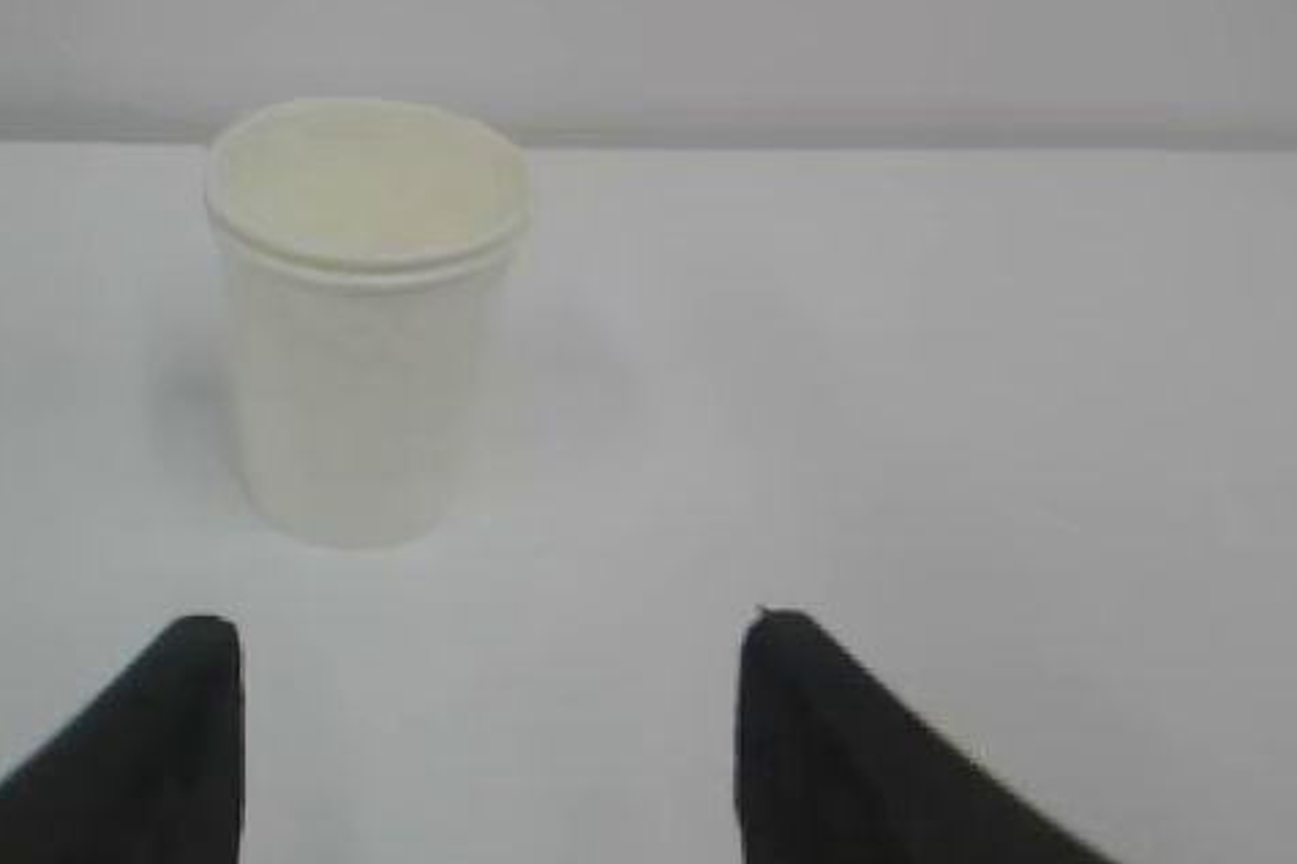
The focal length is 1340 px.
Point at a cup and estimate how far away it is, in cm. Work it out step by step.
Pixel: (369, 216)
Endpoints: (367, 99), (367, 546)
Size in the image = 546 - 99 = 447 px
True size ~ 10.3 cm
Distance = focal length * true size / size in the image = 1340 * 10.3 / 447 = 30.9 cm
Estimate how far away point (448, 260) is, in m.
0.264
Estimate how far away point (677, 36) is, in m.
0.492
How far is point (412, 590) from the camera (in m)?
0.303
